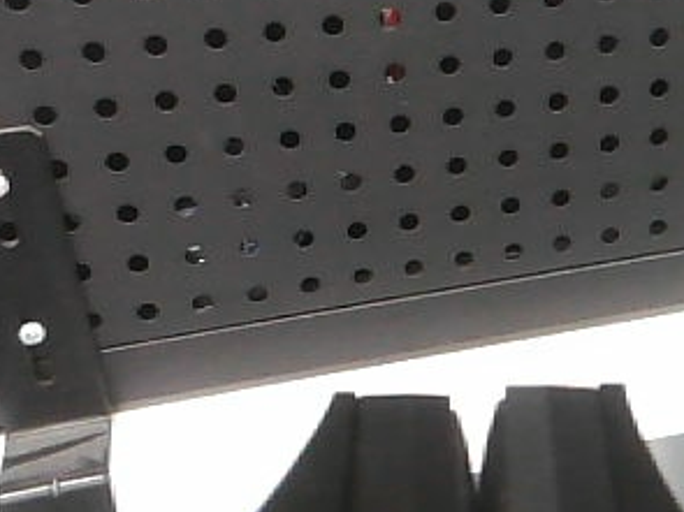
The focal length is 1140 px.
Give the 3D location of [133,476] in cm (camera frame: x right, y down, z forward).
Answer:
(-6.0, 6.4, 35.1)

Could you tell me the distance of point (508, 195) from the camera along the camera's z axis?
1.135 feet

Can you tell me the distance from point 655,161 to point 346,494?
27.4cm

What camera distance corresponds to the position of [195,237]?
34.2 cm

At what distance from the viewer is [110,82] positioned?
319 millimetres

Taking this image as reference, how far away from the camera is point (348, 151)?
1.096ft

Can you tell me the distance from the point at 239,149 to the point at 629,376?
0.142 meters

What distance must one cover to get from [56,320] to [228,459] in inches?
2.54

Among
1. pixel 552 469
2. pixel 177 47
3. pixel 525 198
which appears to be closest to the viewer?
pixel 552 469

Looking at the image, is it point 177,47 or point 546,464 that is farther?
point 177,47

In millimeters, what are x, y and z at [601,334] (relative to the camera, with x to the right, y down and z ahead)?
(85, 26, 372)

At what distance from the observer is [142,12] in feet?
1.023

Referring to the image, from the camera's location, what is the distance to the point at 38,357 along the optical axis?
350 millimetres

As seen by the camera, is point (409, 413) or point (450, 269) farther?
point (450, 269)

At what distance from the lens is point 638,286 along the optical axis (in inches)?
14.43

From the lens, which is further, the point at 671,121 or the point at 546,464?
the point at 671,121

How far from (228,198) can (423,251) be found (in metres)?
0.061

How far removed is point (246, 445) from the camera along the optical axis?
0.356m

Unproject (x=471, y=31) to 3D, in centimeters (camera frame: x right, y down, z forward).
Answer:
(3.7, -6.4, 32.2)

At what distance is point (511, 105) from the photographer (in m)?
0.335

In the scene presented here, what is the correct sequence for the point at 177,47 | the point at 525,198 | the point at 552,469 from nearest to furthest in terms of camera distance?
1. the point at 552,469
2. the point at 177,47
3. the point at 525,198

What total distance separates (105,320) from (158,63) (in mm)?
81

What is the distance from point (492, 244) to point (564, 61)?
0.202ft
